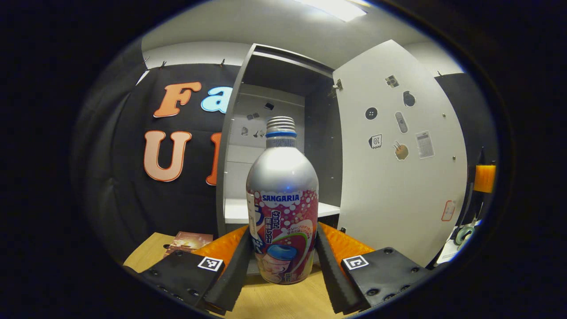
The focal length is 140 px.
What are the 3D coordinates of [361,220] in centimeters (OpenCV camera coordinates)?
(21.5, 18.2, 31.2)

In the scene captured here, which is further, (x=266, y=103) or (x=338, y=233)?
(x=266, y=103)

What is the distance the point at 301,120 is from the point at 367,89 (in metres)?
0.415

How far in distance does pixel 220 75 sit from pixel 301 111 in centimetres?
63.8

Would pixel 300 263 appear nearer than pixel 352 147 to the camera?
Yes

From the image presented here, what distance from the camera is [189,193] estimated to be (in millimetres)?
592

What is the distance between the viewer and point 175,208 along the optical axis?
21.82 inches

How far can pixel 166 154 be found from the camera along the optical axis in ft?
1.871

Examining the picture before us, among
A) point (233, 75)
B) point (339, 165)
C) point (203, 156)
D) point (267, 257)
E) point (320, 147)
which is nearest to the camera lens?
point (267, 257)

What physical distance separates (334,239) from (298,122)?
2.188ft

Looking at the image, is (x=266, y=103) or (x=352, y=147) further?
(x=266, y=103)

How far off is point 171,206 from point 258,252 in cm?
74.6

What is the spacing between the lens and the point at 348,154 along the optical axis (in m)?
0.398

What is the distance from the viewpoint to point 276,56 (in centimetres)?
38.3

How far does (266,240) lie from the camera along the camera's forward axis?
0.096 meters

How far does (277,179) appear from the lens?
0.096 metres

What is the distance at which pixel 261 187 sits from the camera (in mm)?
97

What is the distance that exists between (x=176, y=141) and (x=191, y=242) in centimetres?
57.0

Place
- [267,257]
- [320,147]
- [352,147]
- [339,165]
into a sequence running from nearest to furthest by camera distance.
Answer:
[267,257] < [352,147] < [339,165] < [320,147]

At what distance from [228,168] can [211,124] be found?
1.108ft

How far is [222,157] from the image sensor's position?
27.1 centimetres

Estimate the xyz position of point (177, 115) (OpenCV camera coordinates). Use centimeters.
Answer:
(-60.6, -30.2, 61.3)

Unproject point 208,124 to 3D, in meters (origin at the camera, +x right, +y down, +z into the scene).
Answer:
(-0.403, -0.230, 0.673)
